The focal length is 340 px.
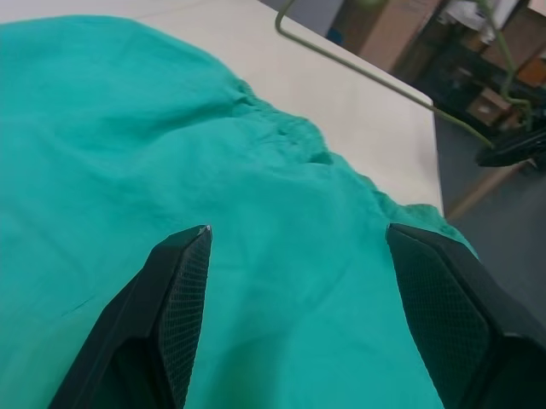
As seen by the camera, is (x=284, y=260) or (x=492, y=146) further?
(x=492, y=146)

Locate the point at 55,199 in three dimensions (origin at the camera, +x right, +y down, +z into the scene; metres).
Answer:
(-0.102, -0.004, 0.158)

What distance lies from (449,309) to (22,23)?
285 millimetres

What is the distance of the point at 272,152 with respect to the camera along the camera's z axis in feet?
0.80

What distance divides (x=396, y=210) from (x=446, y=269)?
7.69 inches

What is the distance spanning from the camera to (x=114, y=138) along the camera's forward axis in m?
0.21

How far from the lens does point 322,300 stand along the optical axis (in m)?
0.18

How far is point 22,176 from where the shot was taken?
0.517 ft

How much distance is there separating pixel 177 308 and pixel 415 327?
0.192 feet

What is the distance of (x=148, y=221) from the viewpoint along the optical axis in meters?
0.17

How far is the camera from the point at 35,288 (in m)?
0.13

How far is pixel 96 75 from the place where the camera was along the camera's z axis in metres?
0.23

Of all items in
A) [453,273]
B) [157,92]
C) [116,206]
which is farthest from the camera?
[157,92]

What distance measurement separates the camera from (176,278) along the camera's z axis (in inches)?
2.79

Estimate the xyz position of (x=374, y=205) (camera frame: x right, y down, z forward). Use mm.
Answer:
(72, -1, 239)

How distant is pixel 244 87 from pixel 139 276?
0.26 meters

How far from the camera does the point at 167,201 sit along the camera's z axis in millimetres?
183

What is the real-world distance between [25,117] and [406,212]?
259mm

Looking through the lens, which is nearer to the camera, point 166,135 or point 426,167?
point 166,135

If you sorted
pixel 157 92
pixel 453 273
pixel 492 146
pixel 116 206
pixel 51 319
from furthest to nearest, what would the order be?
1. pixel 492 146
2. pixel 157 92
3. pixel 116 206
4. pixel 51 319
5. pixel 453 273

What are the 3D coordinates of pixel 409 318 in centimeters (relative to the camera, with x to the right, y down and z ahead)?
(3.6, 2.9, 8.9)

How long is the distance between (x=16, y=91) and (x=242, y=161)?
141mm

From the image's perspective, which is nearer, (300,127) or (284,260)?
(284,260)
